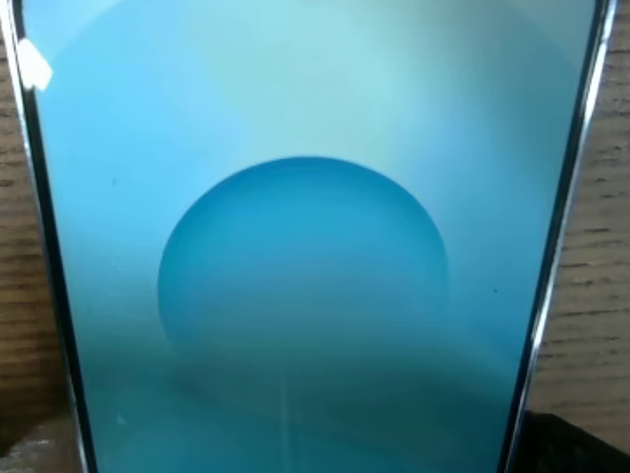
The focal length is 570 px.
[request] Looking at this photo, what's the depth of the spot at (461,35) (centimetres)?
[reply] It's roughly 6.8 centimetres from the lens.
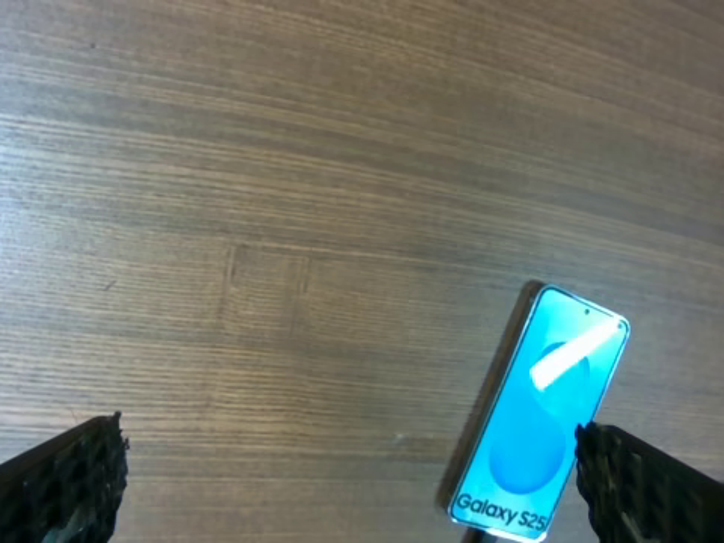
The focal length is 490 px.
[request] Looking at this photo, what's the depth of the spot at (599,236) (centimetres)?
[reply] It's roughly 29.5 centimetres from the lens.
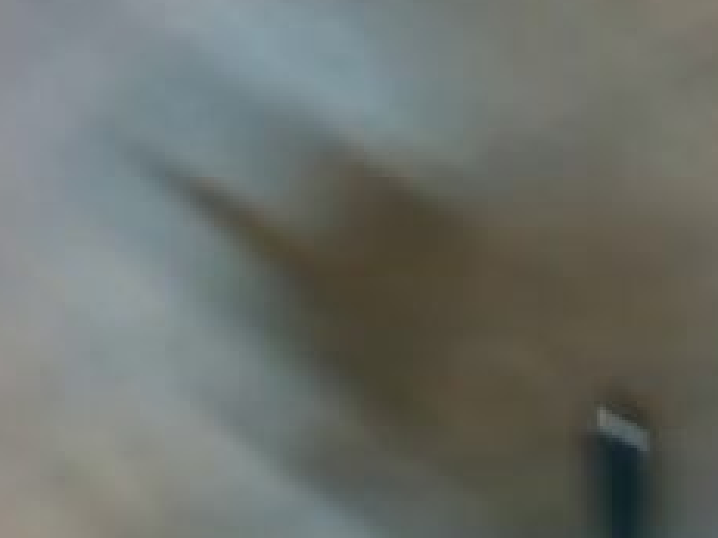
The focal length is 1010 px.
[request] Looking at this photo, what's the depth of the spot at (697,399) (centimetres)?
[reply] It's roughly 21.7 centimetres from the lens.
